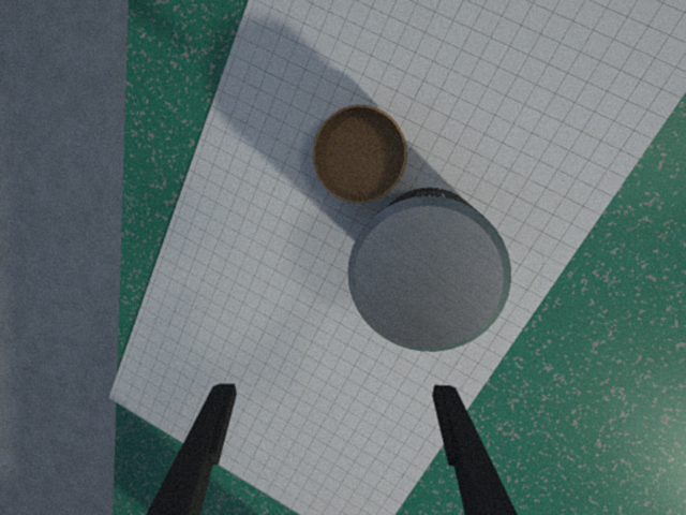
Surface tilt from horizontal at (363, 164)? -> 0 deg
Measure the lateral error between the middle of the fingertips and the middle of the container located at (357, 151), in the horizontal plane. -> 9 cm
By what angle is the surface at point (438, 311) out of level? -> 0 deg
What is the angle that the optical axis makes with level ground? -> 73 deg
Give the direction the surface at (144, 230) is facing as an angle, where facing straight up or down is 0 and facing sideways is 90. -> 0 deg
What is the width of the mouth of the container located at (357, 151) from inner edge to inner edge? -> 6 cm
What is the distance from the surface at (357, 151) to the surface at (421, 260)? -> 13 cm
